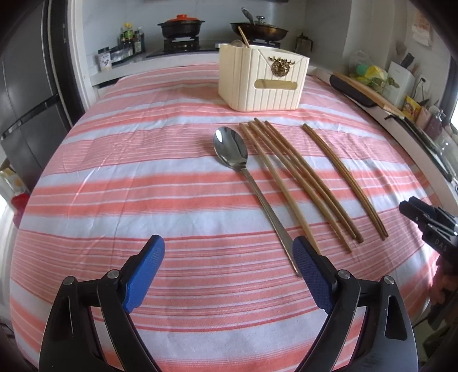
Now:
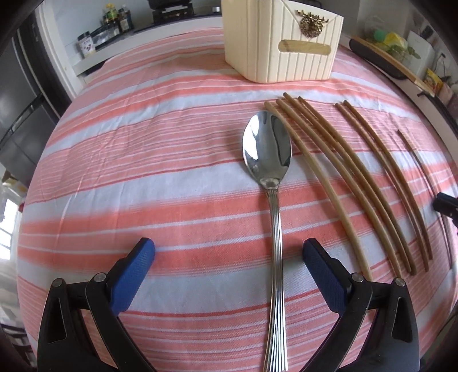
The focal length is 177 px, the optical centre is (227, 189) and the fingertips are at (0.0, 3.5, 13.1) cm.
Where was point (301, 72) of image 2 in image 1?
[272, 103]
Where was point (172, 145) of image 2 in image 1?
[175, 144]
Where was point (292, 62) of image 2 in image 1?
[265, 96]
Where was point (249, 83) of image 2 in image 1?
[232, 111]
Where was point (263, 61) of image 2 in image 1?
[242, 95]
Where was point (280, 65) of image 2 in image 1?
[255, 98]
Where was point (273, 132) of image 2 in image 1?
[234, 140]
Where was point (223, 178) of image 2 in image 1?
[205, 164]
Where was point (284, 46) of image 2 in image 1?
[261, 84]
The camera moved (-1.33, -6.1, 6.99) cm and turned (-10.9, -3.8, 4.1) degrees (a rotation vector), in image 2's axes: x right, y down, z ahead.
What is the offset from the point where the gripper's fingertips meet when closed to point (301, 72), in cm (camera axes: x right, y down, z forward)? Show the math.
Same point in image 1: (272, 103)
Lens distortion: too large to triangulate
Depth by eye ≈ 19.8 cm
Right of the camera ≈ 10.6 cm
Down from the camera ≈ -16.9 cm
Offset = (right, down, depth) - fingertips = (10.6, -16.9, 19.8) - (0.0, 3.5, 13.1) = (10.6, -20.4, 6.7) cm
Would the fingertips close on that exact spot? no
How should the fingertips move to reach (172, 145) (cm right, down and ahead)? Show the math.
Same point in image 1: (175, 144)
Lens distortion: small
With the camera's turn undone = (175, 144) rotated by (10.9, 3.8, -4.1) degrees = (180, 111)
Disparity in y = 111 - 145 = -34 px
Pixels from centre = 111 - 189 = -78 px
Depth = (focal length × move down - pixels from centre × move ahead) / disparity = (177 × (-6.1) - (-78) × 6.99) / (-34) = (-1079.7 - (-545.22)) / (-34) = -534.48 / (-34) = 15.7 cm
Right of the camera ≈ -5.2 cm
Down from the camera ≈ -4.2 cm
Offset = (right, down, depth) - fingertips = (-5.2, -4.2, 15.7) - (0.0, 3.5, 13.1) = (-5.2, -7.7, 2.6) cm
Would the fingertips close on that exact spot? no
